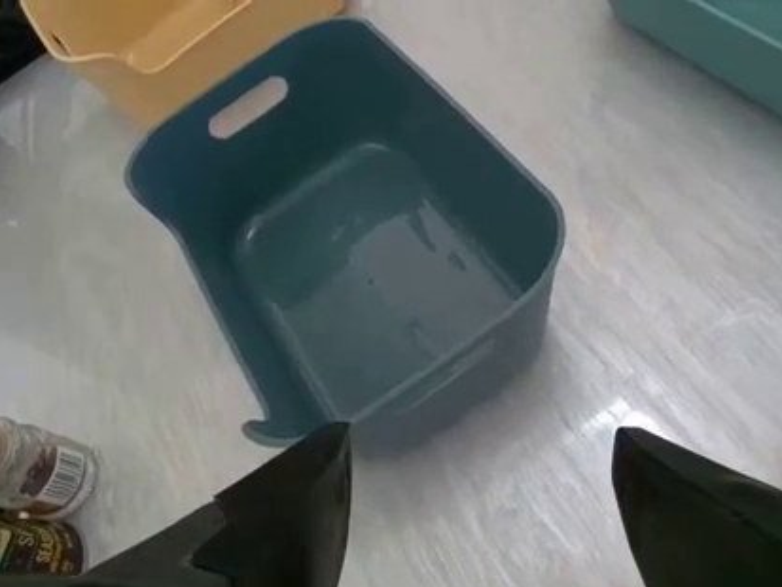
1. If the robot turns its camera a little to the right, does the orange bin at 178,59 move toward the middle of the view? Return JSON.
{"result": "no"}
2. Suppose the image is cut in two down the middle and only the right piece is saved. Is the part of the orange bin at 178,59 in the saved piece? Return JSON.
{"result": "no"}
